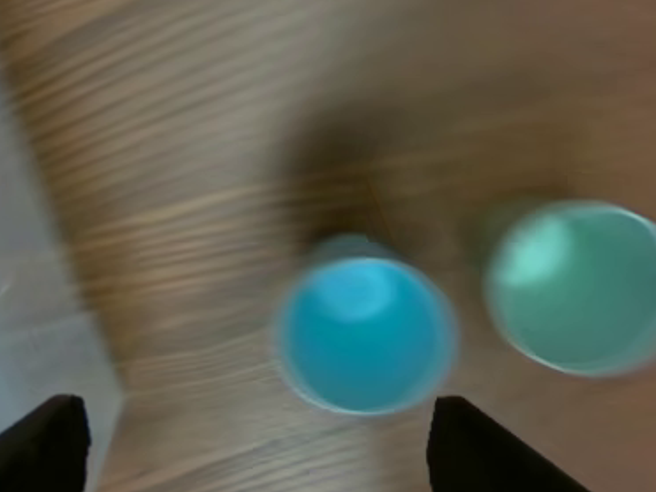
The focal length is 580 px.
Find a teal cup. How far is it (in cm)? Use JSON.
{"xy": [589, 285], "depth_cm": 29.3}
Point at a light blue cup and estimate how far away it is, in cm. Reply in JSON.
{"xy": [365, 317], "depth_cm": 33.2}
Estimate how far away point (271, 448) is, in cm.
36.7
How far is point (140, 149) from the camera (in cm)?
33.1
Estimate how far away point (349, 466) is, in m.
0.365
